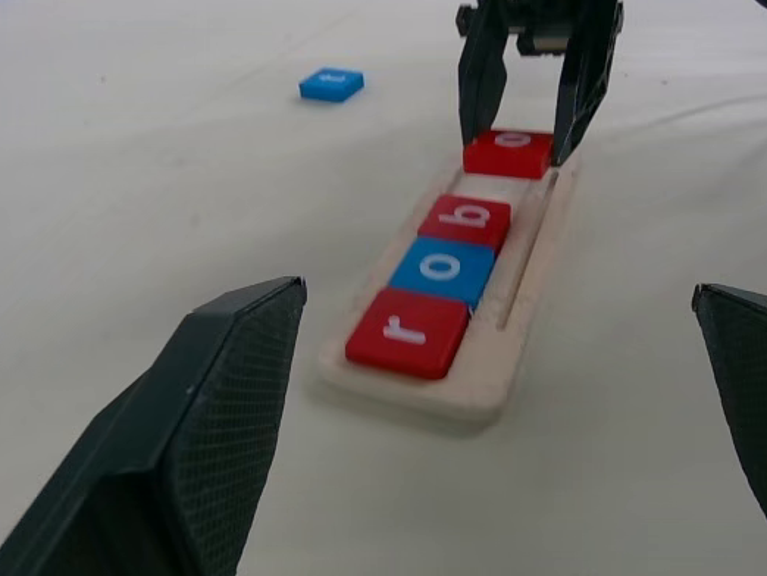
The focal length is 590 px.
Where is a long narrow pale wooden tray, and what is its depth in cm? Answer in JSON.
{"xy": [475, 393], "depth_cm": 18.2}
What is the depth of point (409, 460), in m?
0.168
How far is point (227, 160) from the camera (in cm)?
31.6
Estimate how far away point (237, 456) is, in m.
0.071
